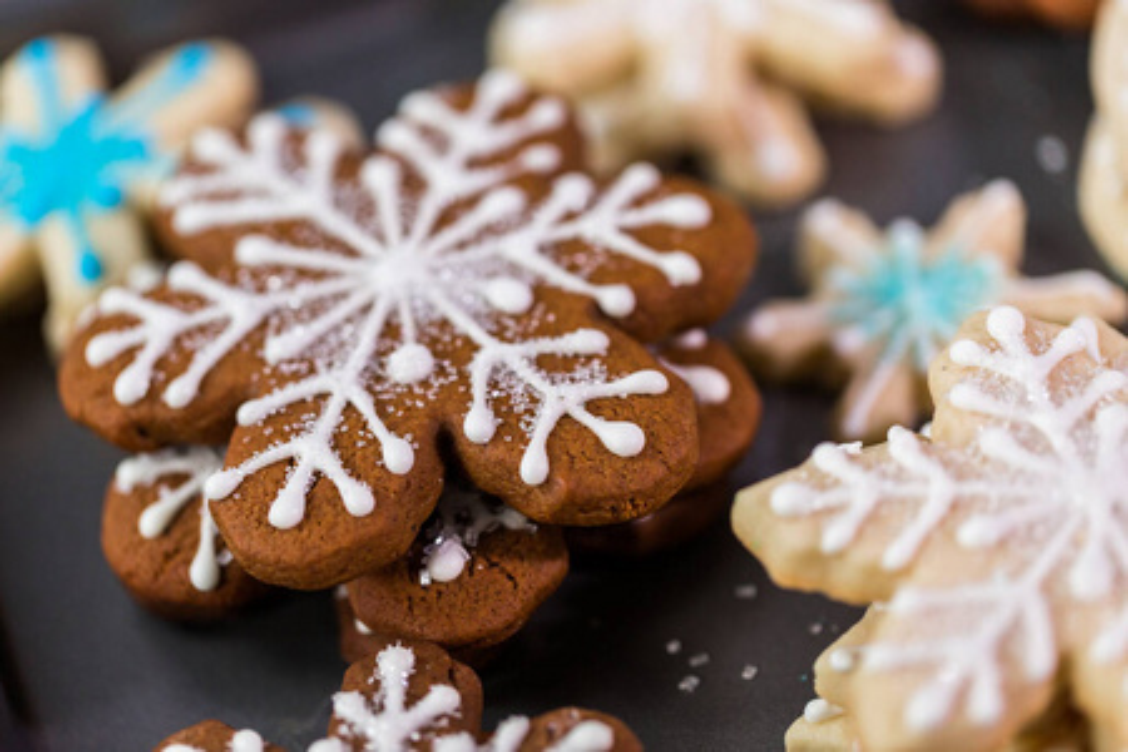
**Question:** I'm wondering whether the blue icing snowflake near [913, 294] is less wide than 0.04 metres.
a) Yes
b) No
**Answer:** a

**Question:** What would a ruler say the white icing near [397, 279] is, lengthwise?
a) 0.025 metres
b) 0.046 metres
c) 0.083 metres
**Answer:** c

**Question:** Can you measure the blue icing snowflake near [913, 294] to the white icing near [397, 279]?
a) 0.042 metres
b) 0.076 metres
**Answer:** b

